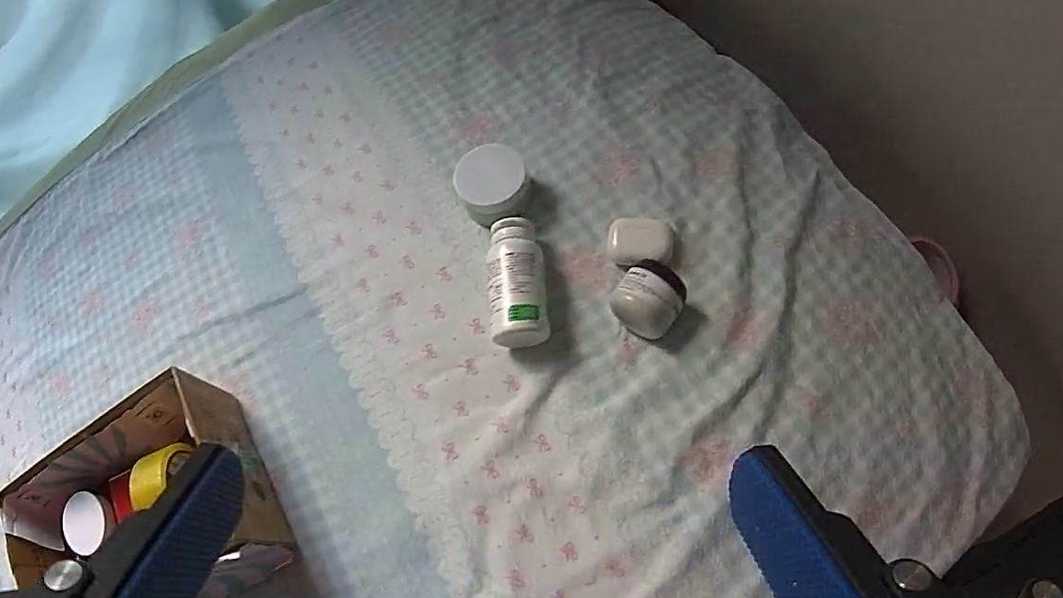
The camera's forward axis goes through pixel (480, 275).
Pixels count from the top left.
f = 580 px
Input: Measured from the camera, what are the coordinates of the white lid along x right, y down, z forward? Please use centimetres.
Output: (1.1, -9.5, 52.0)
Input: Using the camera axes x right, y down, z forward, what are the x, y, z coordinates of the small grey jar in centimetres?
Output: (12.9, 0.8, 43.9)
